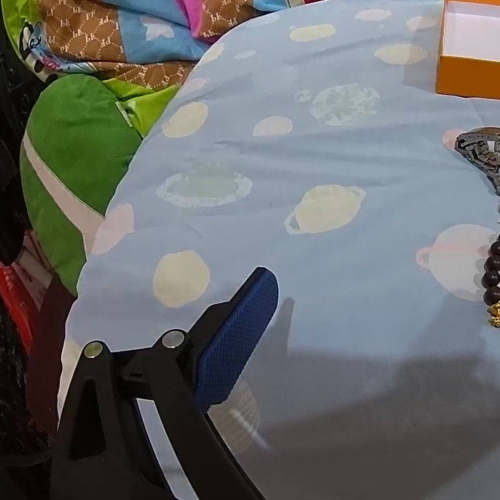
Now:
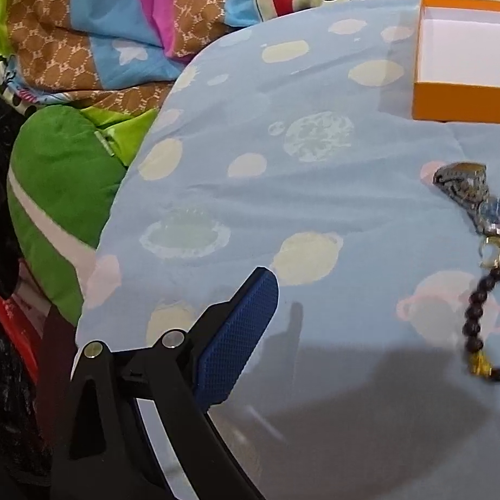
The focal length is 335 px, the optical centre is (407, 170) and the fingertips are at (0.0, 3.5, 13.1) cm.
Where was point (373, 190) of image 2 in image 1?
[396, 150]
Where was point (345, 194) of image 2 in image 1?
[369, 154]
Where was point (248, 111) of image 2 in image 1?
[276, 81]
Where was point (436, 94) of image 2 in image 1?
[459, 69]
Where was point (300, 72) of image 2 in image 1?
[327, 50]
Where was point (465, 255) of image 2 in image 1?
[484, 212]
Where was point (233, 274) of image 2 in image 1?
[251, 224]
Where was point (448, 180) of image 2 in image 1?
[470, 144]
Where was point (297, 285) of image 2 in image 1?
[317, 233]
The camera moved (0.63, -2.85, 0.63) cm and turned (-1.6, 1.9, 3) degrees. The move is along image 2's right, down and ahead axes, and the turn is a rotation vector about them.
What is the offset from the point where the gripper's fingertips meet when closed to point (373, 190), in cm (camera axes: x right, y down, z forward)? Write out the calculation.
Match in image 1: (396, 150)
Lens distortion: small
With the camera's turn undone = (396, 150) rotated by (1.6, -1.9, -3) degrees = (384, 141)
Parallax in y = 141 - 190 = -49 px
Pixels from centre = 141 - 170 = -29 px
Depth = (focal length * move down - pixels from centre * move ahead) / parallax = (335 * (-2.85) - (-29) * 0.63) / (-49) = (-954.75 - (-18.27)) / (-49) = -936.48 / (-49) = 19.1 cm
Right of the camera = (x - centre x) * depth / focal length = (373 - 407) * 19.1 / 335 = -1.9 cm
Down from the camera = (y - centre y) * depth / focal length = (190 - 170) * 19.1 / 335 = 1.1 cm
Offset = (right, down, depth) - fingertips = (-1.9, 1.1, 19.1) - (0.0, 3.5, 13.1) = (-1.9, -2.4, 6.0) cm
Is that point where the fingertips would close? no
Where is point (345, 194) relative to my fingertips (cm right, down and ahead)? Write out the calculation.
Match in image 1: (369, 154)
Lens distortion: small
With the camera's turn undone = (369, 154) rotated by (1.6, -1.9, -3) degrees = (357, 147)
Parallax in y = 147 - 194 = -47 px
Pixels from centre = 147 - 170 = -23 px
Depth = (focal length * move down - pixels from centre * move ahead) / parallax = (335 * (-2.85) - (-23) * 0.63) / (-47) = (-954.75 - (-14.49)) / (-47) = -940.26 / (-47) = 20.0 cm
Right of the camera = (x - centre x) * depth / focal length = (345 - 407) * 20.0 / 335 = -3.7 cm
Down from the camera = (y - centre y) * depth / focal length = (194 - 170) * 20.0 / 335 = 1.4 cm
Offset = (right, down, depth) - fingertips = (-3.7, 1.4, 20.0) - (0.0, 3.5, 13.1) = (-3.7, -2.1, 6.9) cm
Is that point where the fingertips would close? no
